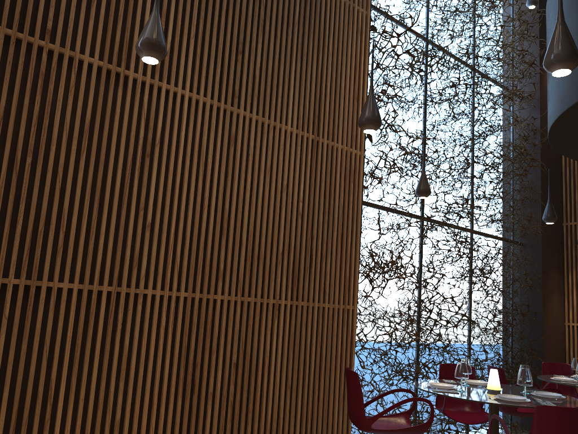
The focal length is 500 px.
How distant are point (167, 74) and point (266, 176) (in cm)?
141

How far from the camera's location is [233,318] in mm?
5007

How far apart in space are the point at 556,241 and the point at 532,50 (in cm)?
378

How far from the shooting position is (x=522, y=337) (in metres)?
8.52

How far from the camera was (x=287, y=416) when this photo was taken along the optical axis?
5255mm

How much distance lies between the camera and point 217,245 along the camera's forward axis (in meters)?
4.89

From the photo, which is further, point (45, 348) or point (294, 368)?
point (294, 368)

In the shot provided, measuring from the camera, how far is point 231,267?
503 centimetres

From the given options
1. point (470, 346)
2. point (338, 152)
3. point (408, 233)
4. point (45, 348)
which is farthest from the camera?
point (470, 346)

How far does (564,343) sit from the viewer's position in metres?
9.45

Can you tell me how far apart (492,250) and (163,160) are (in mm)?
6505

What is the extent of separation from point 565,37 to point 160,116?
3289mm

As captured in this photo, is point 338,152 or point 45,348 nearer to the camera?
point 45,348

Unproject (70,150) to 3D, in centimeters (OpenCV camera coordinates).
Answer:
(-181, -67, 416)

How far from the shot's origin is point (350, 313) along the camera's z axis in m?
5.95

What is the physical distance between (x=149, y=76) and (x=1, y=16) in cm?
122

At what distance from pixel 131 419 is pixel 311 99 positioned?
3.87 meters

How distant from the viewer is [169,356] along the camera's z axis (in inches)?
177

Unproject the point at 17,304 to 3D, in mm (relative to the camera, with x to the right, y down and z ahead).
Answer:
(-2049, 561, 3780)

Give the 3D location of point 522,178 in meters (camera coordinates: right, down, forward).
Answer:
(4.52, -1.00, 9.67)

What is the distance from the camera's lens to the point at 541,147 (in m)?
9.22

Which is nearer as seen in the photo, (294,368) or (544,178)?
(294,368)

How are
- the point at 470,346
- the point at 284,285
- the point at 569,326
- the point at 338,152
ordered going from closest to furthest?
the point at 284,285
the point at 338,152
the point at 470,346
the point at 569,326
